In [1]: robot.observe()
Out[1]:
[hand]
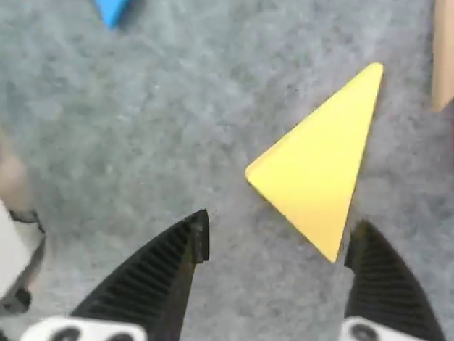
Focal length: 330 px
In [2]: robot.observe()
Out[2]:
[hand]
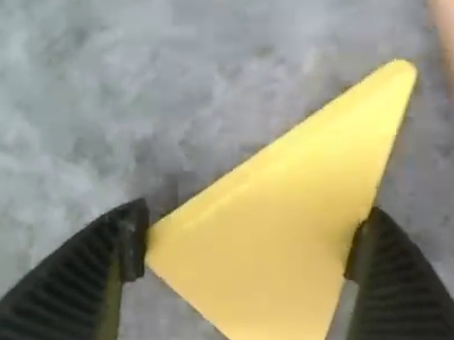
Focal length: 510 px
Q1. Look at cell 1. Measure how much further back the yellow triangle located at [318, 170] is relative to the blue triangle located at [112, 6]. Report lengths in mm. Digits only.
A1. 23

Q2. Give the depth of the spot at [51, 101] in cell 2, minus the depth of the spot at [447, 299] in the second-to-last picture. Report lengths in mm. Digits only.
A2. -86

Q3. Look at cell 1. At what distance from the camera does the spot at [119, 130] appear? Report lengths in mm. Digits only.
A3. 148

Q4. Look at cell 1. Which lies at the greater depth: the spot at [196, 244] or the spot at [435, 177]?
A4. spot at [435, 177]

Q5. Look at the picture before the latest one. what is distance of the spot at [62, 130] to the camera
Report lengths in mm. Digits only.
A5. 148

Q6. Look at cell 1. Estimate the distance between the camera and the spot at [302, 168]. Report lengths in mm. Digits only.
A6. 146

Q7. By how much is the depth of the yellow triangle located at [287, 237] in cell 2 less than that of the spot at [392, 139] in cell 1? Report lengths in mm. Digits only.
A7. 33

